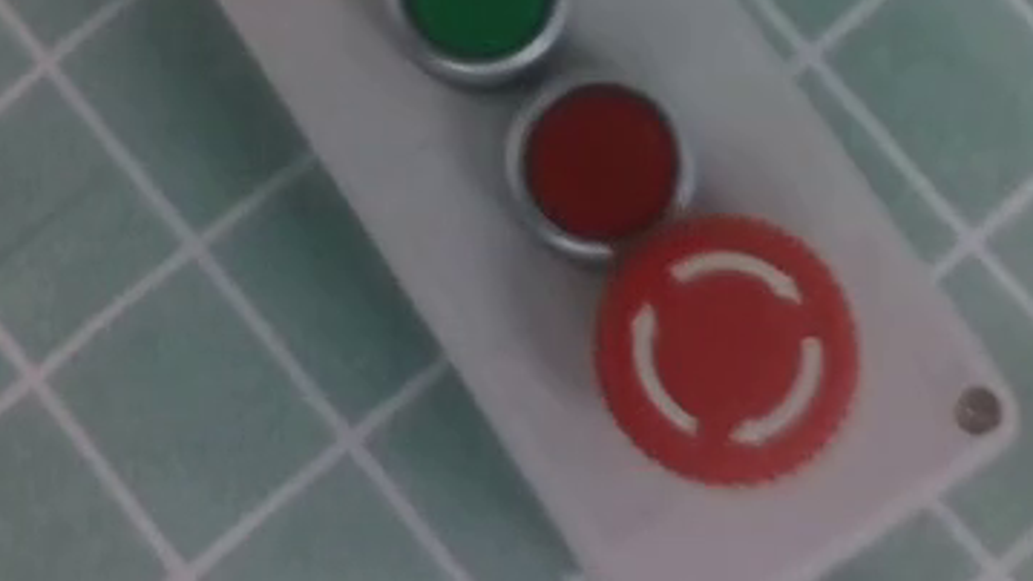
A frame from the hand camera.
measured depth of the button at (x=723, y=337) (cm)	25.4
the button at (x=723, y=337) width (cm)	3.8
